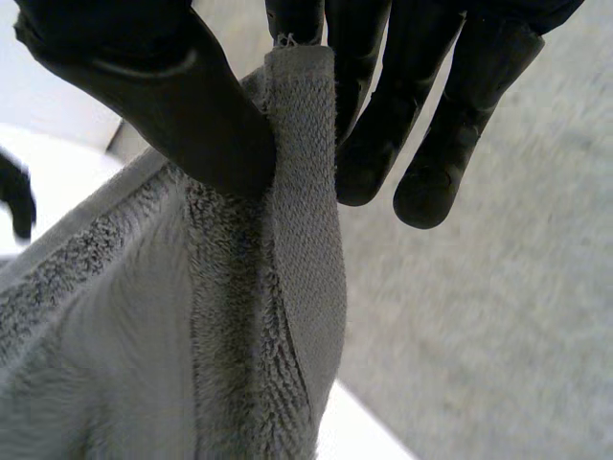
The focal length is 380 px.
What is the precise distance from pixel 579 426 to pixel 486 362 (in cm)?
14.5

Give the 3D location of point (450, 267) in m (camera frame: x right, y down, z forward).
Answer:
(0.250, 0.070, 0.638)

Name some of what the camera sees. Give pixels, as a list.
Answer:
- woven hem (302, 192)

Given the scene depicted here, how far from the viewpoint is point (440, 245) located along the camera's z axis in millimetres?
648

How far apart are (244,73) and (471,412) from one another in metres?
0.795

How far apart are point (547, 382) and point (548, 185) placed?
0.304 m

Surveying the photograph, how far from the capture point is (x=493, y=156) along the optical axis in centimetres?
62.2

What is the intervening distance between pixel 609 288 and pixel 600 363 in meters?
0.110

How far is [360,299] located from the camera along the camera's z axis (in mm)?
699

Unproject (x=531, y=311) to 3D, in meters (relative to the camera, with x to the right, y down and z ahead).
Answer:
(0.357, 0.133, 0.585)

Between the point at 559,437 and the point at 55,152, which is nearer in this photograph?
the point at 559,437

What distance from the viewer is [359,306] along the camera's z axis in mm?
699

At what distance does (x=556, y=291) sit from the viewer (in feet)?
1.879

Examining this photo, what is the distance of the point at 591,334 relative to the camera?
0.552m

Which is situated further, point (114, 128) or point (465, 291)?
point (114, 128)

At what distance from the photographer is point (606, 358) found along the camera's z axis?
542mm

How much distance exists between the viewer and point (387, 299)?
0.679 meters
